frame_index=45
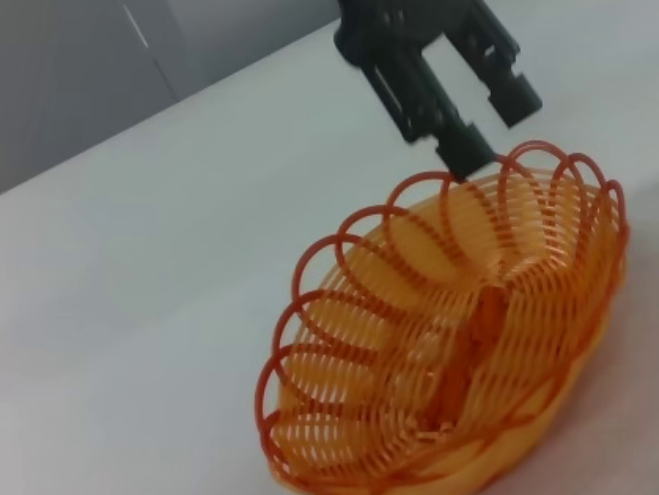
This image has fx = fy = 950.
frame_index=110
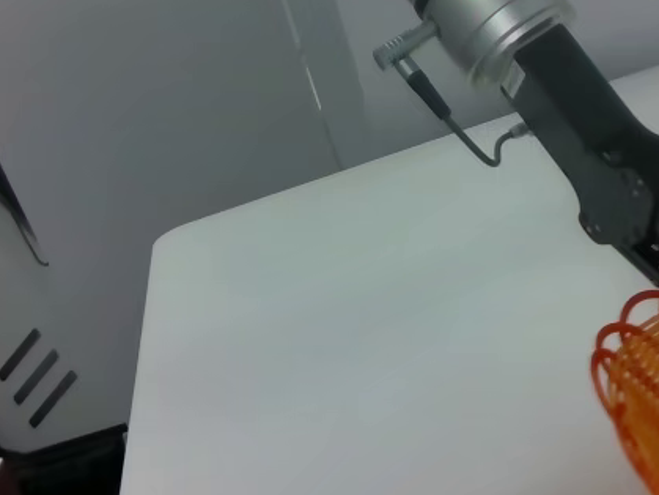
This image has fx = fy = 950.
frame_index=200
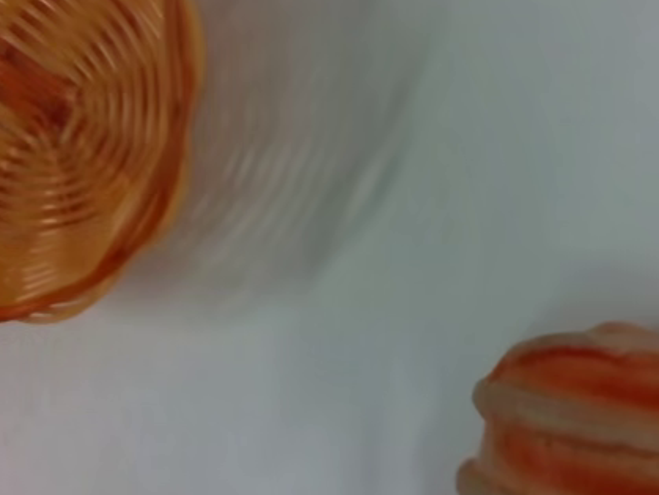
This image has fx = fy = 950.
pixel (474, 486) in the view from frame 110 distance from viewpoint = 43.1 cm
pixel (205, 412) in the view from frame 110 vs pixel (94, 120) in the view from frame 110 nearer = Pixel (205, 412) in the view from frame 110
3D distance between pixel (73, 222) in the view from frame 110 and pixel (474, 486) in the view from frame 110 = 94.4 cm
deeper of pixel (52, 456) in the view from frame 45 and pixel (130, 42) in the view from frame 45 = Pixel (130, 42) in the view from frame 45
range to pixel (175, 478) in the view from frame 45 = 42.0 cm
